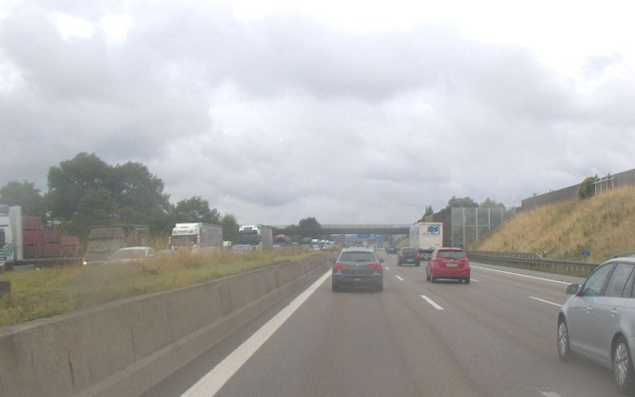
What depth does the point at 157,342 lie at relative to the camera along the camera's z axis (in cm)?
980

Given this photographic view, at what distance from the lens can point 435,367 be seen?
10.7 metres

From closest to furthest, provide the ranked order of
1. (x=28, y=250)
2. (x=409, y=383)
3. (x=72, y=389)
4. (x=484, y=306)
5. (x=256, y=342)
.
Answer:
1. (x=72, y=389)
2. (x=409, y=383)
3. (x=256, y=342)
4. (x=484, y=306)
5. (x=28, y=250)

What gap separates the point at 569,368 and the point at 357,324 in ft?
20.9

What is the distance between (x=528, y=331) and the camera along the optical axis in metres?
15.4

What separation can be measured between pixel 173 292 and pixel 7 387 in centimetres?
520

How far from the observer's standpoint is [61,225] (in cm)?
5040

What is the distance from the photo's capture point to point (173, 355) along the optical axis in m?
10.2

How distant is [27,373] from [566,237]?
2818 inches

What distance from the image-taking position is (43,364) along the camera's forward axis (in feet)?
21.1

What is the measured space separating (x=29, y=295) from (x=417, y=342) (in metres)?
5.90

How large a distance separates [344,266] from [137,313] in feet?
60.0

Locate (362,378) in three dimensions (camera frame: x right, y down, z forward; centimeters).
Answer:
(52, 199, 979)

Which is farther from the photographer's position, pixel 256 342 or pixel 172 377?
pixel 256 342

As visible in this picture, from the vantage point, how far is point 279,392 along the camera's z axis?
8.76 metres

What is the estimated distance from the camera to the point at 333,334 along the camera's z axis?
14635mm

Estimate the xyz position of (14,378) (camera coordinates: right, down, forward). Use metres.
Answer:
(-2.02, 1.14, 5.82)

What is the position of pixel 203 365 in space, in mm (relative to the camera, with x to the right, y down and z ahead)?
(-1448, 2021, 10910)

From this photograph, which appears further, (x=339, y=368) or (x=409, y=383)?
(x=339, y=368)

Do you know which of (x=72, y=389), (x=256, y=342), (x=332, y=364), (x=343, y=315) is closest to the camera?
(x=72, y=389)

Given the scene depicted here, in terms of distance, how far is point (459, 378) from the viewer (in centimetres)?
980

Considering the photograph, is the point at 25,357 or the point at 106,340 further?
the point at 106,340

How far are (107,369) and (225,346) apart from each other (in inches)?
203
